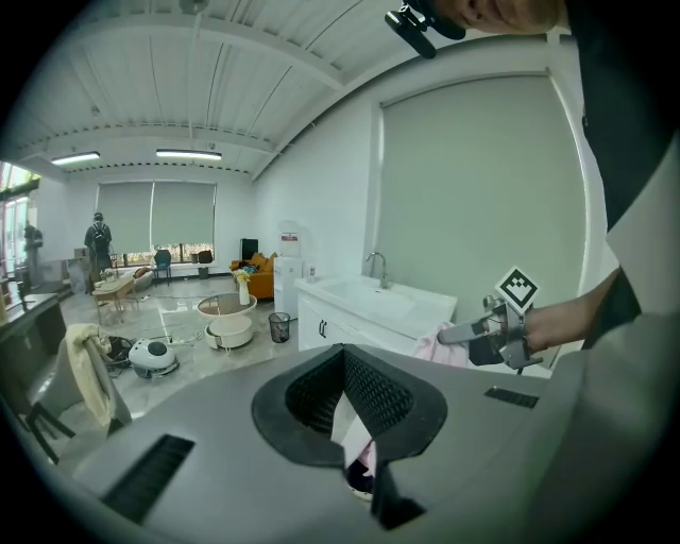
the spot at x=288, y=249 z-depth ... 2.03 meters.
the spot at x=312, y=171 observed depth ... 1.89 meters.
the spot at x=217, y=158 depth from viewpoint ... 2.11 meters.
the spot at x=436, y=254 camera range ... 1.09 meters.
